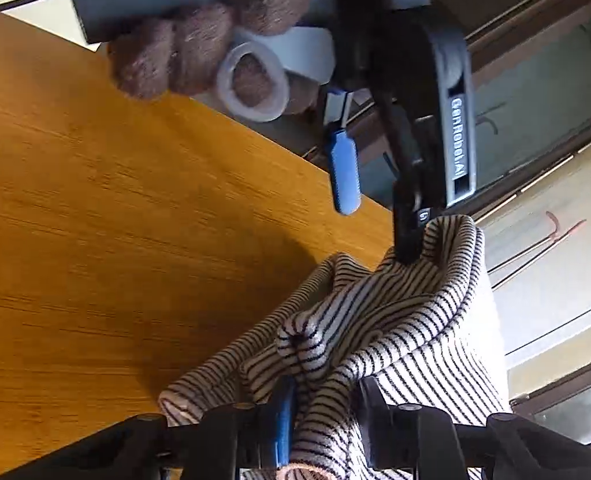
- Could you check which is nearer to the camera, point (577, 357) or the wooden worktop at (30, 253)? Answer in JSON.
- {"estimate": "wooden worktop at (30, 253)"}
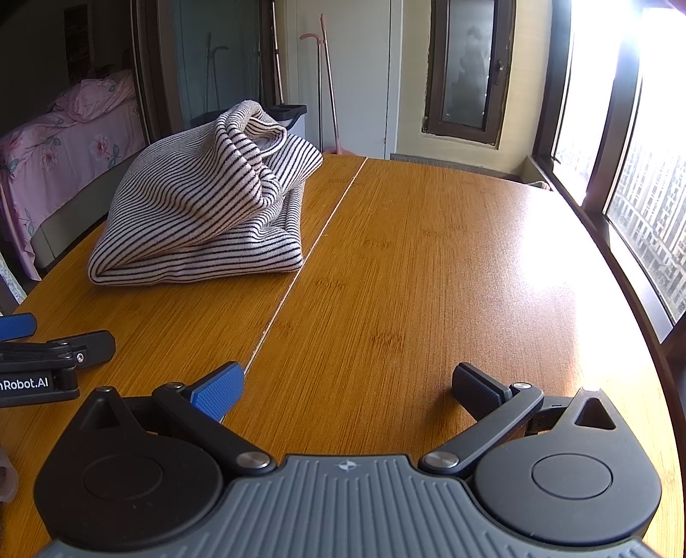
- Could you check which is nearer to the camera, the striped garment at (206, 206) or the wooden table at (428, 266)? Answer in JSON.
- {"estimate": "striped garment"}
